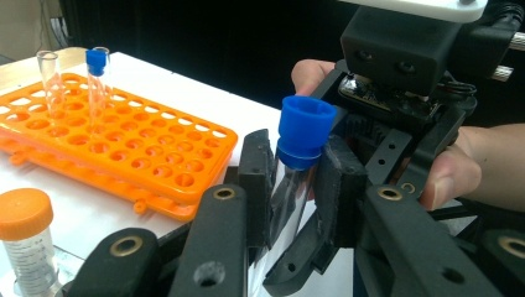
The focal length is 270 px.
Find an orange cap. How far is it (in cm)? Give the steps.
Location: (26, 210)
Edges: (26, 188), (26, 238)
Apparent size = 238 − 188 = 50 px
Actual size ≈ 2.2 cm
Depth = focal length × actual size / apparent size = 270 × 2.2 / 50 = 11.9 cm
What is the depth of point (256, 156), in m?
0.086
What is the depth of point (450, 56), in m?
0.102
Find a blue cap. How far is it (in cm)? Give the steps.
Location: (312, 137)
Edges: (279, 124), (326, 140)
Apparent size = √((326 − 279)² + (140 − 124)²) = 50 px
Actual size ≈ 1.6 cm
Depth = focal length × actual size / apparent size = 270 × 1.6 / 50 = 8.6 cm
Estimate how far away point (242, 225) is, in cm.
6.0
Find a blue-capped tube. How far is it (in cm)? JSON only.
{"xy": [97, 55], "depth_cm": 24.0}
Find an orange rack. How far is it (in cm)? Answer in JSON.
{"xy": [154, 157], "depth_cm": 26.4}
